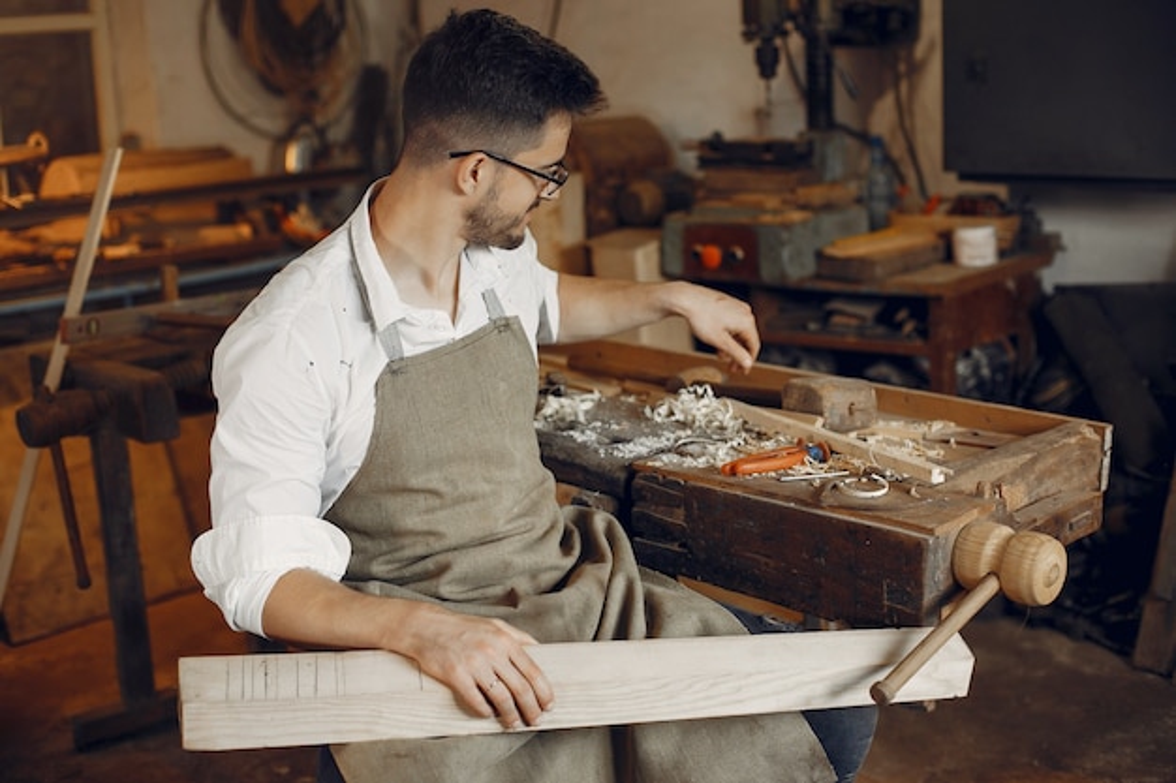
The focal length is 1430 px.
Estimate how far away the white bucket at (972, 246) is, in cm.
434.4
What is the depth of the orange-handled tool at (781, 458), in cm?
247.7
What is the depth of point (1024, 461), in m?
2.484
